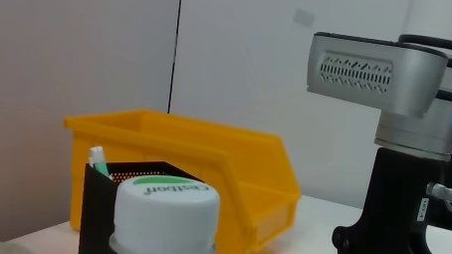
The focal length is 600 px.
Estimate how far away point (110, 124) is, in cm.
65.8
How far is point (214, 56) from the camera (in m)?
0.93
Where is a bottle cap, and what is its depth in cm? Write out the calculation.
Pixel: (166, 215)
Endpoints: (114, 214), (217, 219)
Size in the image = sqrt((217 - 114)**2 + (219 - 214)**2) = 103 px
True size ~ 3.1 cm
Distance from the camera = focal length * true size / size in the image = 600 * 3.1 / 103 = 18.1 cm
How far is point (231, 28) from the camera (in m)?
0.92
